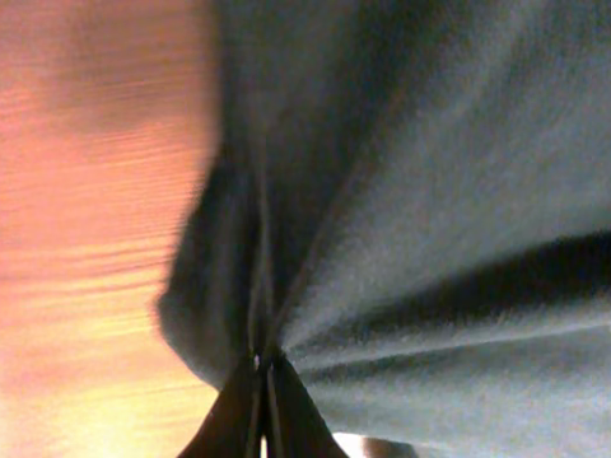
Find the distance between pixel <441, 325> and the camera. Give it in cm. Tell me briefly.
The camera is separated from pixel <441, 325> by 24.8 centimeters.
Find the distance between pixel <368, 438> and the camera. Give it in cm. Tell me briefly.
The camera is separated from pixel <368, 438> by 26.8 centimeters.
Find the distance between pixel <166, 293> and the camera. Give it in cm. Tell me briefly.
The camera is separated from pixel <166, 293> by 22.4 centimeters.
Find the distance between pixel <50, 40> and the camera. Give it in cm. Tell me briefly.
The camera is separated from pixel <50, 40> by 17.7 centimeters.
Find the distance between pixel <57, 148> and the camera. Give it in cm. Tell me briefly.
The camera is separated from pixel <57, 148> by 19.2 centimeters.
Find the distance between pixel <546, 37> and the camera. Give it in cm. Tell me briefly.
The camera is separated from pixel <546, 37> by 20.6 centimeters.
Tell me the distance from the viewpoint to pixel <484, 210>. Give it in cm. Tell me briefly.
The z-distance from the camera to pixel <484, 210> is 23.8 centimeters.
What distance separates pixel <546, 37> from pixel <368, 438>, in cm? Tell me briefly.
The estimated distance from pixel <368, 438> to pixel <546, 37> is 24.4 centimeters.
